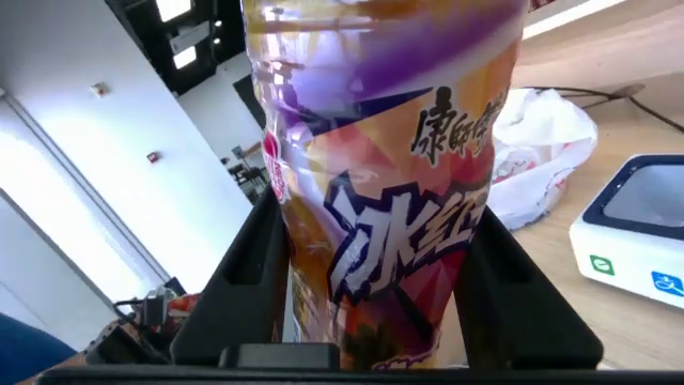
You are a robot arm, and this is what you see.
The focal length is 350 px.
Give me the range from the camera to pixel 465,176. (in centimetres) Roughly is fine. 8cm.
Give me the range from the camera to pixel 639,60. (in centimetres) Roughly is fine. 59cm.
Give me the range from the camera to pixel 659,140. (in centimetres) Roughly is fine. 44cm.
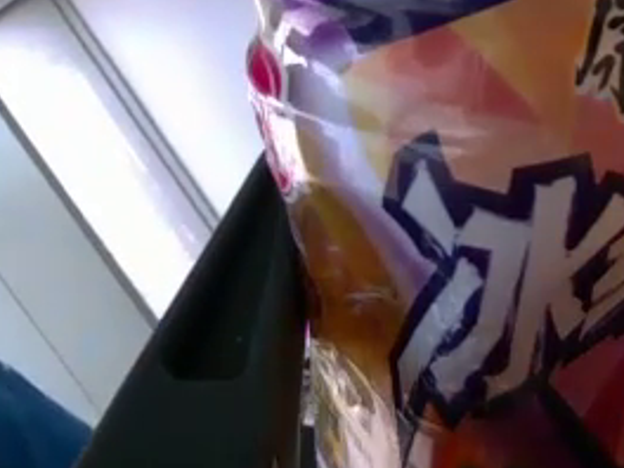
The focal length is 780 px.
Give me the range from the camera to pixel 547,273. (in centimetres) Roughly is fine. 8cm.
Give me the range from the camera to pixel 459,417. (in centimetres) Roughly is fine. 9cm.
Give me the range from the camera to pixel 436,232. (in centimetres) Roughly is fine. 8cm.
